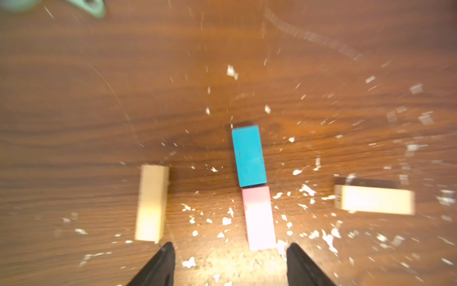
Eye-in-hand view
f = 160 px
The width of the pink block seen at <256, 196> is 0.028 m.
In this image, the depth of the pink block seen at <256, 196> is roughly 0.169 m.
